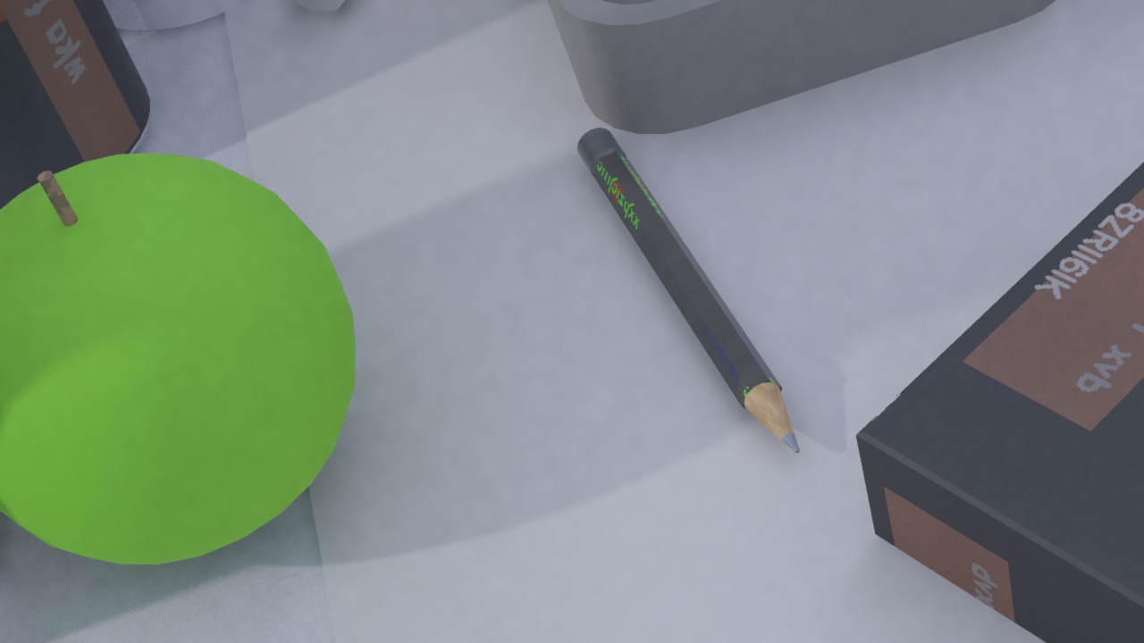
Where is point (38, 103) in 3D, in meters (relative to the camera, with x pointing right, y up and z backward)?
(-0.114, 0.047, -0.414)

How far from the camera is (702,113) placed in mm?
403

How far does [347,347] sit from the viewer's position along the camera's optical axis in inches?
13.29

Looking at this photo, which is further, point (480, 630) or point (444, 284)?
point (444, 284)

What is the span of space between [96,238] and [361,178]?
109mm

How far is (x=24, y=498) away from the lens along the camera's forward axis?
32.0 centimetres

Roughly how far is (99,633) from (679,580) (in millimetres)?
106

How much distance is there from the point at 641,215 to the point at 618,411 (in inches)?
1.74

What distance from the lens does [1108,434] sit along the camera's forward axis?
0.29m

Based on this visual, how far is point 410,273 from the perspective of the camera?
1.292ft

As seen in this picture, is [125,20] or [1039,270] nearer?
[1039,270]

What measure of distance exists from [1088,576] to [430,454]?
0.424 feet

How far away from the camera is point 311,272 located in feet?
1.08

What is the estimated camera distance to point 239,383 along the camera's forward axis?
0.31 m

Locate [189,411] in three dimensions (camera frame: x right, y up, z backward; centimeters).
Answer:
(-6.1, -1.4, -31.1)

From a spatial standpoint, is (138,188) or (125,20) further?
(125,20)

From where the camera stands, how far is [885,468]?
0.997 ft
